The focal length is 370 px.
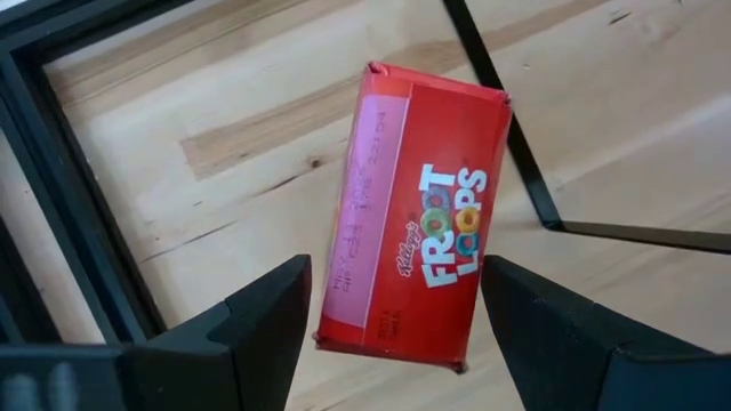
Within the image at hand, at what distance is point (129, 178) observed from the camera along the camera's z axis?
0.204 meters

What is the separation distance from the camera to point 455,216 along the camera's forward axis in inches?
3.41

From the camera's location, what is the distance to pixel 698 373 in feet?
0.145

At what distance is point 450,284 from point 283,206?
0.140m

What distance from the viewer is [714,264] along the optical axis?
0.734 ft

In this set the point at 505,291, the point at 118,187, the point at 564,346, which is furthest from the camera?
the point at 118,187

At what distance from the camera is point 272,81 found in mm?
207

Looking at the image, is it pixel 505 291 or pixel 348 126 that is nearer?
pixel 505 291

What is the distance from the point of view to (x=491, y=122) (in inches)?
3.43

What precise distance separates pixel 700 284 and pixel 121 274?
338 mm

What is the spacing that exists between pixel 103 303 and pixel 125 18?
0.153 meters

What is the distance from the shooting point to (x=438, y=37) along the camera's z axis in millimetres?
212

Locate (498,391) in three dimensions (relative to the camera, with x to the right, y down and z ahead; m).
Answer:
(0.078, 0.109, 0.218)

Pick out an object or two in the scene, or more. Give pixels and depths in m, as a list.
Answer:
- red-pink cereal box (408,271): 0.086 m

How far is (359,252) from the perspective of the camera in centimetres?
8.6

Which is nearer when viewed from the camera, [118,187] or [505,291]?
[505,291]

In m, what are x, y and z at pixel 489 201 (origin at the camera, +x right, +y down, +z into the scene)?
(0.029, -0.002, 0.088)

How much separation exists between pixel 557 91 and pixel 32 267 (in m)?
0.308
